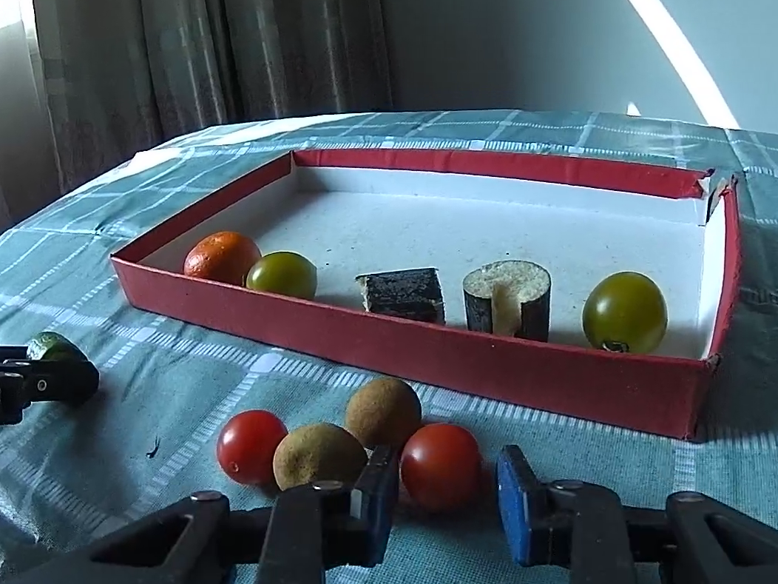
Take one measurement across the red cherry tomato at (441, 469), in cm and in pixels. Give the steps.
Physical size ≈ 2.8 cm
Edges: (441, 423), (441, 513)
Size in the image = 513 - 423 = 90 px
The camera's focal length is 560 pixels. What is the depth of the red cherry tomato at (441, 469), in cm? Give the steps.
Depth = focal length * physical size / size in the image = 560 * 2.8 / 90 = 17.4 cm
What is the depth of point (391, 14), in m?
1.224
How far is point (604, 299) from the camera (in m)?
0.209
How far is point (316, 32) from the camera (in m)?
1.140
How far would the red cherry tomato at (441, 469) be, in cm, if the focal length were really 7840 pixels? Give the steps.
Depth = focal length * physical size / size in the image = 7840 * 2.8 / 90 = 243.9 cm
